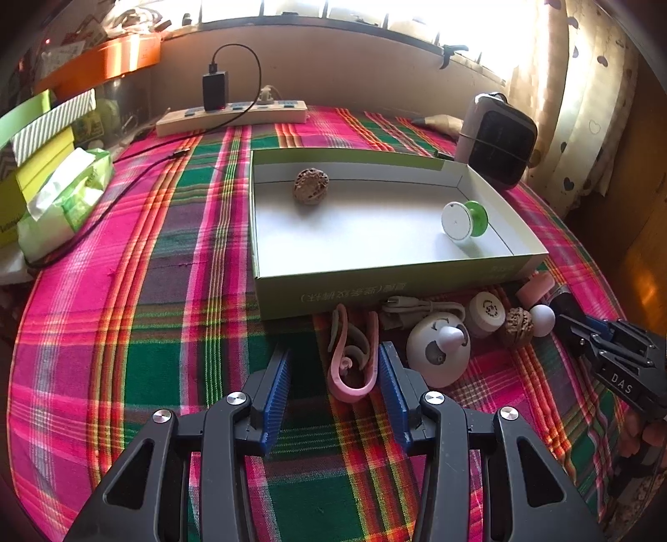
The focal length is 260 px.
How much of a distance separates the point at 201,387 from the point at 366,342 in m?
0.089

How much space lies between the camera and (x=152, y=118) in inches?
14.94

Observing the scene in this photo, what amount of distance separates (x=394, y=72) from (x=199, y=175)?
529 mm

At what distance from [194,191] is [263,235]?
0.329ft

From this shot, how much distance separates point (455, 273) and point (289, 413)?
0.123m

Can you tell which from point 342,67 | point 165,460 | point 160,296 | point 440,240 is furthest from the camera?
point 342,67

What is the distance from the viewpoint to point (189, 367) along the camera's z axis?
11.4cm

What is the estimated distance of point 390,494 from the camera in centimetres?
8.9

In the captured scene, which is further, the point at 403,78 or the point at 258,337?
the point at 403,78

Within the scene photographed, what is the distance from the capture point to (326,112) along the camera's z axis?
16.52 inches

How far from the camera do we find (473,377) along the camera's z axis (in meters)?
0.132

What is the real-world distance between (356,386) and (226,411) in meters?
0.070

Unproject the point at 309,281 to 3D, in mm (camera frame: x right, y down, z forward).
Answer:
(-11, -1, 118)

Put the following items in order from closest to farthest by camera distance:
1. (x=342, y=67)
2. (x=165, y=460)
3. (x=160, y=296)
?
(x=165, y=460)
(x=160, y=296)
(x=342, y=67)

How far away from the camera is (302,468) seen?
9.4cm

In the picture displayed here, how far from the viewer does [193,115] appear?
29.9 cm

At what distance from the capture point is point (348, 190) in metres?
0.227

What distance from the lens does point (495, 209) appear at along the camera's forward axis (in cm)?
22.6

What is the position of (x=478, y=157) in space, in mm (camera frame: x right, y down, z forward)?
(201, -176, 284)

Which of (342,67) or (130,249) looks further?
(342,67)

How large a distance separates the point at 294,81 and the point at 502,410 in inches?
24.93

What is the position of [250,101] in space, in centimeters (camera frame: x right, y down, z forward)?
(-18.6, -40.9, 44.7)

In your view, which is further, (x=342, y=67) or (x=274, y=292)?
(x=342, y=67)
